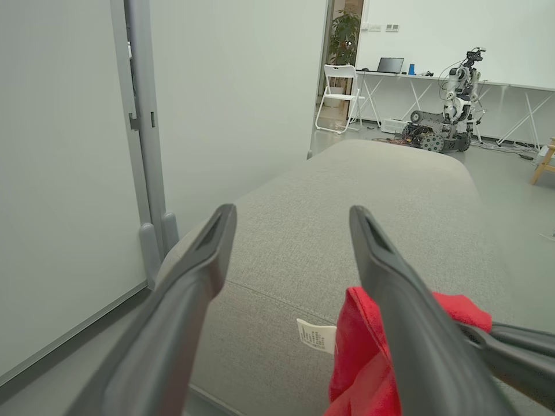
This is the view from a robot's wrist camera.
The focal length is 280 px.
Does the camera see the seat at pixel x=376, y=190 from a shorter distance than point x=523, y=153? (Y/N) Y
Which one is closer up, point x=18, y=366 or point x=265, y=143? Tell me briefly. I'd say point x=18, y=366.
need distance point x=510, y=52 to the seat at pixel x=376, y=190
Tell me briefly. Around 3622 millimeters, point to point.
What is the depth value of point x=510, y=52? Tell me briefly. That's 2862 millimeters.
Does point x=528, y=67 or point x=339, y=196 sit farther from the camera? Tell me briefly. Point x=528, y=67 lies farther out.
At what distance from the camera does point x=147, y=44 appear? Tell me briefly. Roughly 577 millimeters.
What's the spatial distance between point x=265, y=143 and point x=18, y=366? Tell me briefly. Looks like 917 millimeters.
